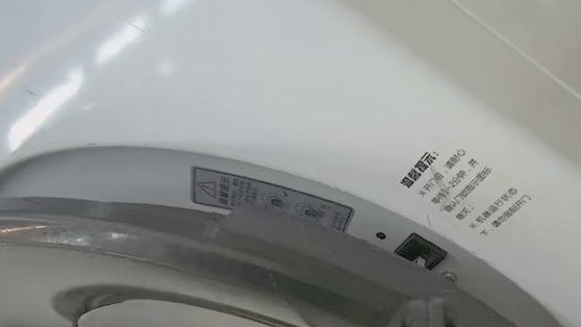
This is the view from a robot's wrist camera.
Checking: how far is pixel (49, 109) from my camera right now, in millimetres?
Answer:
243 millimetres.
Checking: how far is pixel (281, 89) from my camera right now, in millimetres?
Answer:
189 millimetres.
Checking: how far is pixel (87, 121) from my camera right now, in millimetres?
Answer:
239 millimetres.
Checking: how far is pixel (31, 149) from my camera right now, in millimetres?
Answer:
266 millimetres.
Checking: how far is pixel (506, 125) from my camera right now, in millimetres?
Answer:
159 millimetres.
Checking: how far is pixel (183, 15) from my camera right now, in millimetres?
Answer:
185 millimetres.
